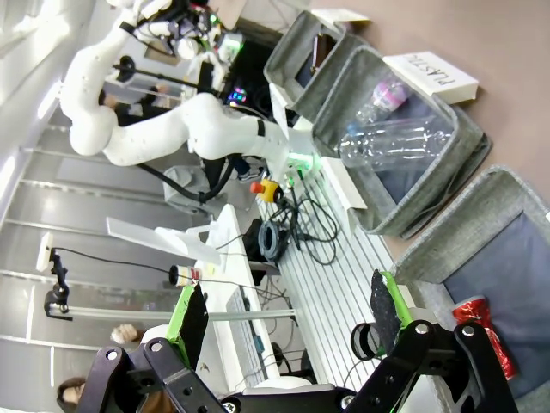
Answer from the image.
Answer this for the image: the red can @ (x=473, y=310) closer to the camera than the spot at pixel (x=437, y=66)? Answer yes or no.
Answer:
yes
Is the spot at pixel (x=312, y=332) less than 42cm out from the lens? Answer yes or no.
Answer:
no
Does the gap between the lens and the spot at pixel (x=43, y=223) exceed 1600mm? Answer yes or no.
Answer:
yes
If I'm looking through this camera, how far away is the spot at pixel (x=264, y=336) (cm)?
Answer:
Roughly 90cm from the viewpoint.
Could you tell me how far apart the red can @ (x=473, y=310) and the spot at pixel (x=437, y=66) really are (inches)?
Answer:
They're about 14in apart.
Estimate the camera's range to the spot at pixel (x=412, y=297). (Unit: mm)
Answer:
Somewhere near 416mm.
